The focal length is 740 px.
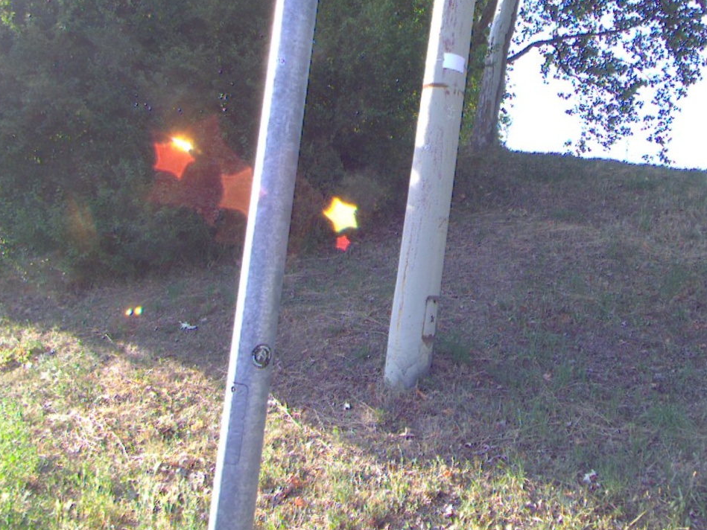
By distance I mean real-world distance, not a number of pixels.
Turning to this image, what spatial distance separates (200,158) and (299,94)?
656 cm

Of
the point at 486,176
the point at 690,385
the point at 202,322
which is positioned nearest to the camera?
the point at 690,385

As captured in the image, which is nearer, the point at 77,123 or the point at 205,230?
the point at 205,230

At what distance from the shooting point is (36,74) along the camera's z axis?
30.3ft

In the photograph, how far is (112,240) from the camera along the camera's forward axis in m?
9.30

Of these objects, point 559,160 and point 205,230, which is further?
point 559,160

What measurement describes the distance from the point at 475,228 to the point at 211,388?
5147 millimetres

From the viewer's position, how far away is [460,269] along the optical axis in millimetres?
8512

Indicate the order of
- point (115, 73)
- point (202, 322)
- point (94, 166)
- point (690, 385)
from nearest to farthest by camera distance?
point (690, 385), point (202, 322), point (115, 73), point (94, 166)

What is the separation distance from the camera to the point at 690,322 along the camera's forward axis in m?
6.61

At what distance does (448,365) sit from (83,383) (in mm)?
3123

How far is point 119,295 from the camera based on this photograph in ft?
28.8

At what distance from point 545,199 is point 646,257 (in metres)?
3.15

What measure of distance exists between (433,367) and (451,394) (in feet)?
1.12

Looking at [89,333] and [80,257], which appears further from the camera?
[80,257]

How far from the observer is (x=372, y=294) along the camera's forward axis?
7.70 metres

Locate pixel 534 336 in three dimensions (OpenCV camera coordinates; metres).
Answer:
(1.61, 0.61, 6.38)

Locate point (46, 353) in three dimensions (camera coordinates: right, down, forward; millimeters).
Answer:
(-2880, 819, 7410)

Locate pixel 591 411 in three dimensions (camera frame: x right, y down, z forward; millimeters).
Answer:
(1714, 1011, 5073)

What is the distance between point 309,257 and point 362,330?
9.76 ft

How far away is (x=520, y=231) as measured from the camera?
9.88 meters

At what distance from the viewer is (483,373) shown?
5789 millimetres

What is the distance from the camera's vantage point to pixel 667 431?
4.72 m
